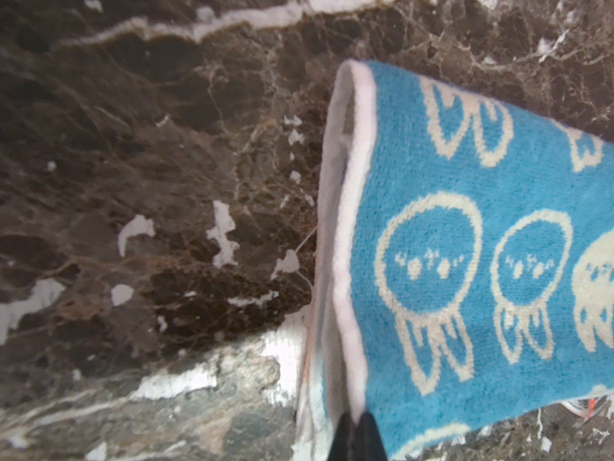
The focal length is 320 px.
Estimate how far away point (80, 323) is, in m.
0.096
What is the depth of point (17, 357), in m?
0.092
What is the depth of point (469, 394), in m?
0.137
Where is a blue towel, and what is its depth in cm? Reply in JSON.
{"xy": [503, 269], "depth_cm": 13.7}
